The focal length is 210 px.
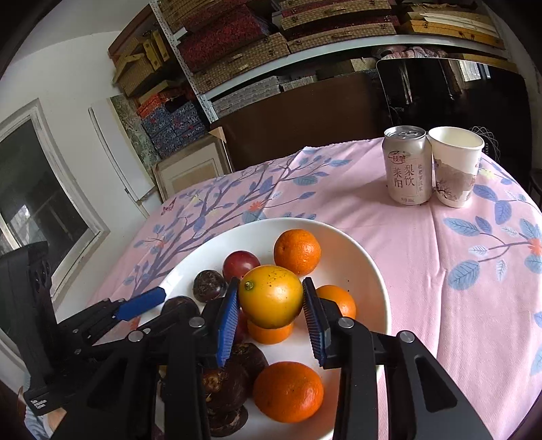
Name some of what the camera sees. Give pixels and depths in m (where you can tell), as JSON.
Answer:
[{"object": "paper cup", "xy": [455, 166]}, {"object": "white plate", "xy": [356, 257], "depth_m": 0.170}, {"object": "drink can", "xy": [408, 166], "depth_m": 0.190}, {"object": "yellow-orange fruit", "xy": [271, 296], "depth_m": 0.099}]

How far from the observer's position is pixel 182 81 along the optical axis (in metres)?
1.24

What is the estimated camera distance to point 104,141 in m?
0.96

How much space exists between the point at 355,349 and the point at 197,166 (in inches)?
50.45

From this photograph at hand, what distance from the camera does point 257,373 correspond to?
0.405 feet

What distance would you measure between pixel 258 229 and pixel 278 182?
0.15m

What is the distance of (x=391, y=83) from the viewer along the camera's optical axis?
0.59 metres

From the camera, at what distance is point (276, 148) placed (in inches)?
40.44

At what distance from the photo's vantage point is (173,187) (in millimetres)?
1300

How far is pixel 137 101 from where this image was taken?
3.647 ft

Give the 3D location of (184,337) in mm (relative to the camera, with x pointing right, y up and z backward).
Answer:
(-33, -40, -65)

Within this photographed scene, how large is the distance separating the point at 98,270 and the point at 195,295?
1240 millimetres

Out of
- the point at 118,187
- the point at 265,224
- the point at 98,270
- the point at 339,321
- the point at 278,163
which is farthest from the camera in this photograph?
the point at 118,187

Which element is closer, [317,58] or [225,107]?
[317,58]

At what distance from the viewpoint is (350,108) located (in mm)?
789

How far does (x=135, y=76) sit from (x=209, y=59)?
2.321 ft

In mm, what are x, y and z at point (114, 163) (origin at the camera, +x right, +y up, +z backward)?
(-1069, 452, -1056)

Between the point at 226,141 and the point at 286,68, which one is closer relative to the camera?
the point at 286,68
